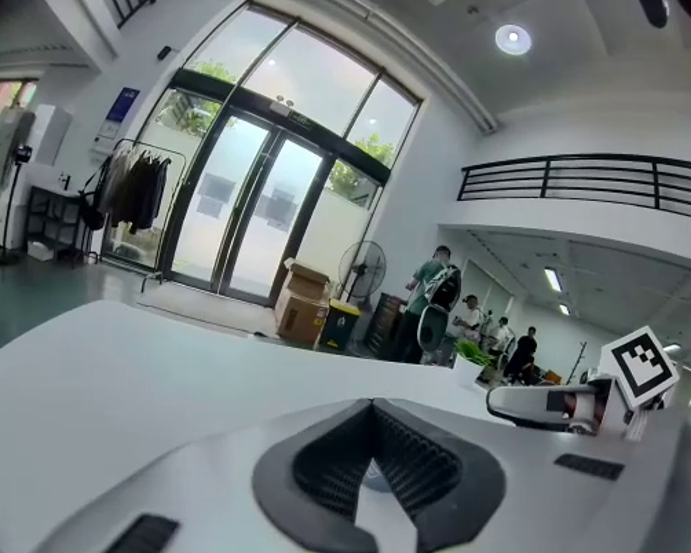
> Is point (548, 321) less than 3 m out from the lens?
No.
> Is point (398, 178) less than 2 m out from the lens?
No.
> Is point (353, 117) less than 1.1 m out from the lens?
No.
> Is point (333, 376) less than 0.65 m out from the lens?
Yes.
